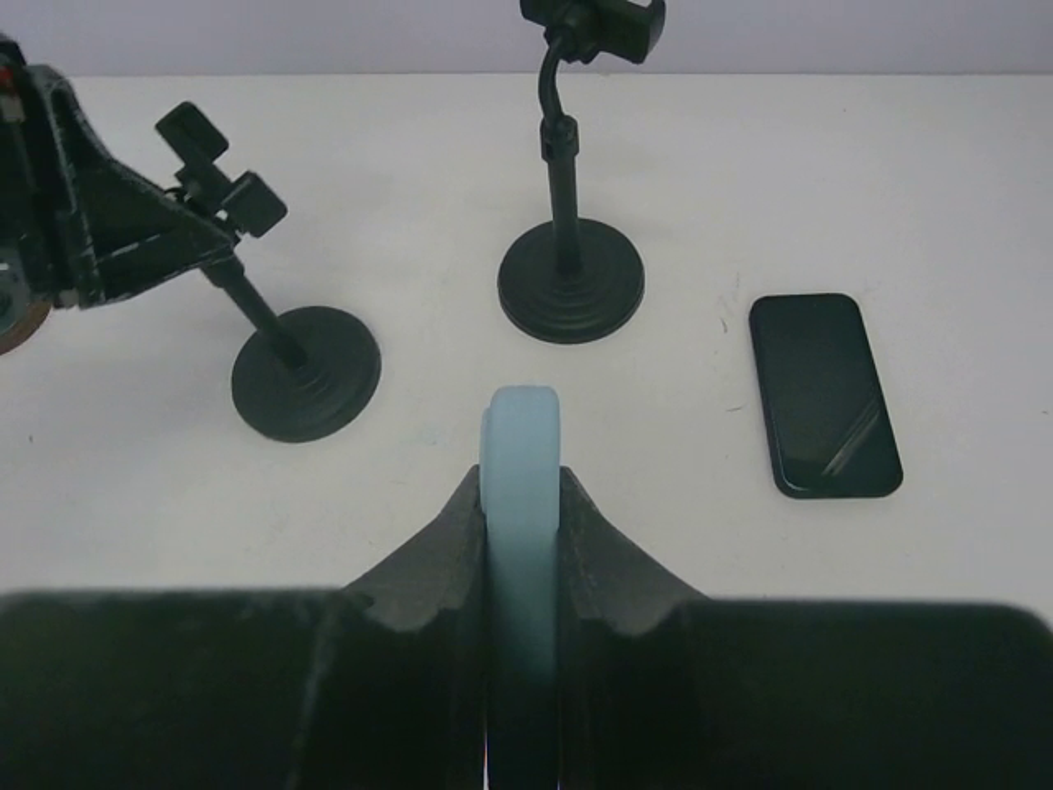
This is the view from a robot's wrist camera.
Is the width of the phone too great for fingers that open to 48 millimeters? Reply YES or NO.

YES

Moving the small round brown-rimmed disc toward the phone: is that a move to the left or to the right in this view?

right

What vertical direction in the picture is the small round brown-rimmed disc from the phone, up or down?

up

